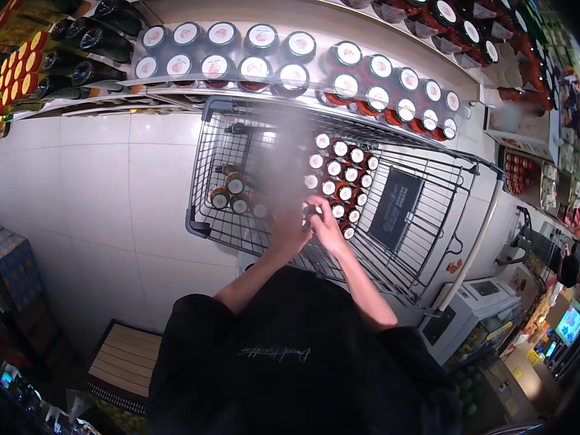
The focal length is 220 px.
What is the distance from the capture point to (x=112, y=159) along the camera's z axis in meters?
1.19

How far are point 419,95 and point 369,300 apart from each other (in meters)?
0.46

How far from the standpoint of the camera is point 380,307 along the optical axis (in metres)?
0.40

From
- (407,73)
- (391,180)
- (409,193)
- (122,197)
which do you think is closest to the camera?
(407,73)

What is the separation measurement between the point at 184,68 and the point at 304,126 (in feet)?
1.82

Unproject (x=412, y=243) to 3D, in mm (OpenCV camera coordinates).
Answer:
(403, 87, 656)

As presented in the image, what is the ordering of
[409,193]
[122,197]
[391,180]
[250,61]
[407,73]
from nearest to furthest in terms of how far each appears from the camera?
1. [250,61]
2. [407,73]
3. [409,193]
4. [391,180]
5. [122,197]

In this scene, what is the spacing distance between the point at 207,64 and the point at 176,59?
2.69 inches

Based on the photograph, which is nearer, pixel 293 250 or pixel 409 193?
pixel 293 250

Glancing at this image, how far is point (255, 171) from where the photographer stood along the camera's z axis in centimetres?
132.5

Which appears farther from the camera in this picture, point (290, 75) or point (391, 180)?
point (391, 180)

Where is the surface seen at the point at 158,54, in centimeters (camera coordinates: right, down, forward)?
(-25.3, -31.9, 29.1)

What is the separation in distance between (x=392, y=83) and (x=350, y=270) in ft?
1.31

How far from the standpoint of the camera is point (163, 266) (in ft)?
5.11

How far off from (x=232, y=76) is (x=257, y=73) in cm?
4.5

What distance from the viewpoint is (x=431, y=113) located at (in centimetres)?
39.2

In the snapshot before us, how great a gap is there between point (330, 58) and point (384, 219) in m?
0.58

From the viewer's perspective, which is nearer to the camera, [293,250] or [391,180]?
[293,250]

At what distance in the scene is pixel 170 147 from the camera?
4.038ft

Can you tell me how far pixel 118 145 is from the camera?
115.6 cm

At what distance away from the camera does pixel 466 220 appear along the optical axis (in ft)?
5.13

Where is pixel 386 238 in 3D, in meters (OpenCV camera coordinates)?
(0.348, 0.076, 0.749)

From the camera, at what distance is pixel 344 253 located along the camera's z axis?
1.476 feet
